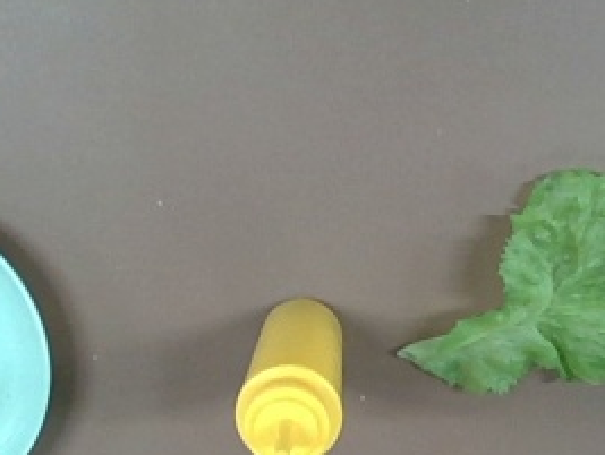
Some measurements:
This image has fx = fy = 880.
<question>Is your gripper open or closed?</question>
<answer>Can't tell; it's not in view.</answer>
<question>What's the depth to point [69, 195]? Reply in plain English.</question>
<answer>I'd estimate 510 mm.</answer>
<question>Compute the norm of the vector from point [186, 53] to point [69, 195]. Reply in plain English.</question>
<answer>About 107 mm.</answer>
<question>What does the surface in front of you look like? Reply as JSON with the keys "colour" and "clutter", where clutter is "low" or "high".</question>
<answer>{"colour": "greyish brown", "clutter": "low"}</answer>
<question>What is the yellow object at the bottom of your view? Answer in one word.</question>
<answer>Bottle</answer>
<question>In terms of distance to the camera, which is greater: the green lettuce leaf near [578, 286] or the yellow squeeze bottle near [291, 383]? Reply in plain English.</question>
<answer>The more distant is the green lettuce leaf.</answer>
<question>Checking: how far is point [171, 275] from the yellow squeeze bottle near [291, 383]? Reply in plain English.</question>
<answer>Close to 162 mm.</answer>
